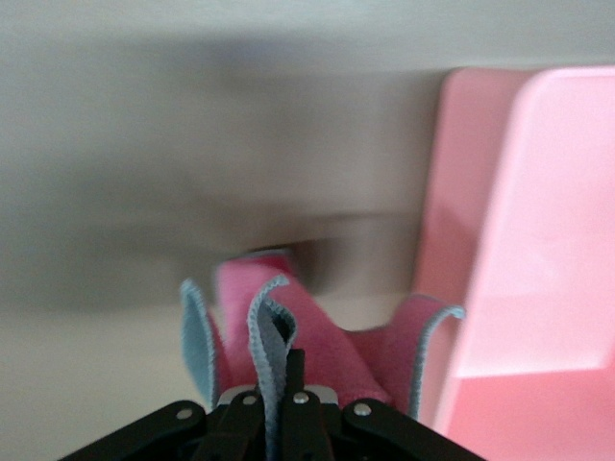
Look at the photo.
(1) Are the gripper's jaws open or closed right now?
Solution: Closed on something
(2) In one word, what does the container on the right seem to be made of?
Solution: Plastic
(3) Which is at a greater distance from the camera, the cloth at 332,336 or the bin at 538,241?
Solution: The bin
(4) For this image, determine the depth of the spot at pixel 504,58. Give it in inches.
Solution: About 9.6 inches
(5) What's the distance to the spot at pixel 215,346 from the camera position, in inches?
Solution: About 6.2 inches
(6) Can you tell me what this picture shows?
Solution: A black gripper holds a crumpled pink cloth with blue-grey edging over a pale, shiny surface, beside a pink container.
